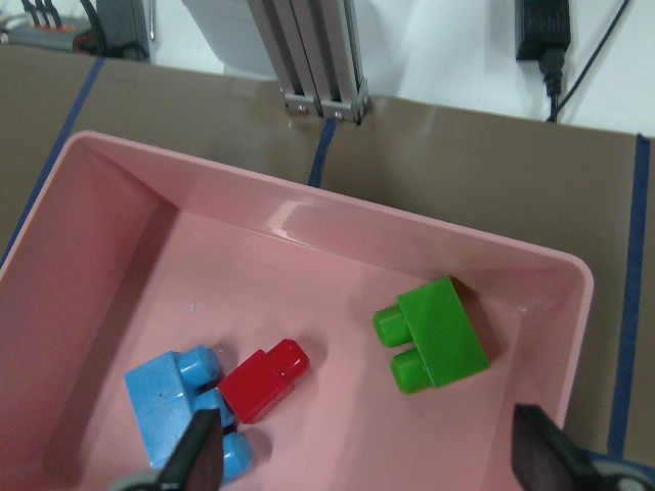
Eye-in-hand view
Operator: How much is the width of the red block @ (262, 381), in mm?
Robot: about 35 mm
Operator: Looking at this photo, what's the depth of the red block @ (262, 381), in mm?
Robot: about 308 mm
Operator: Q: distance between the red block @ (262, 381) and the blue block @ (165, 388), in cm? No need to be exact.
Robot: about 7 cm
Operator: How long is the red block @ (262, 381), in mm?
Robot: about 58 mm
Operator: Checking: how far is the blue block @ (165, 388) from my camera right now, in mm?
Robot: about 320 mm
